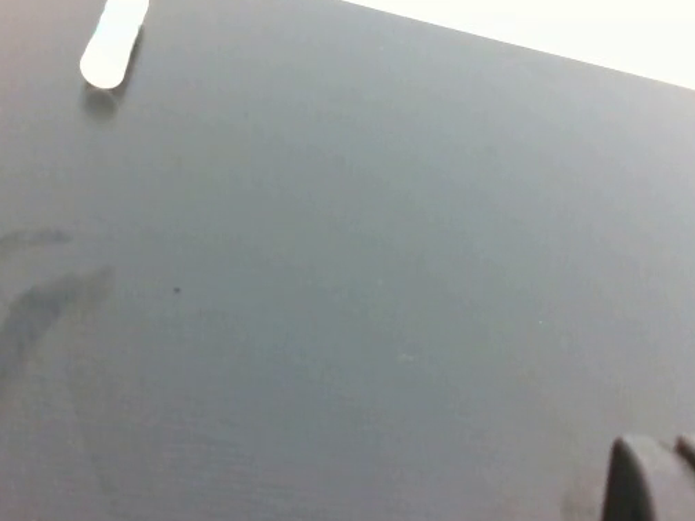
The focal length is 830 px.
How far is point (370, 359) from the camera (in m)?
0.322
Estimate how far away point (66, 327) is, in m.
0.295
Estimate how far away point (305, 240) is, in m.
0.369
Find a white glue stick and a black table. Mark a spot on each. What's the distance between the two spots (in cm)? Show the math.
White glue stick: at (115, 33), depth ≈ 44.1 cm
Black table: at (339, 284), depth ≈ 35.2 cm
Difference across the image ≈ 17.5 cm
Depth difference = 44.1 - 35.2 = 8.9 cm
Distance = sqrt(difference across the image^2 + depth difference^2) = sqrt(17.5^2 + 8.9^2) = 19.6 cm
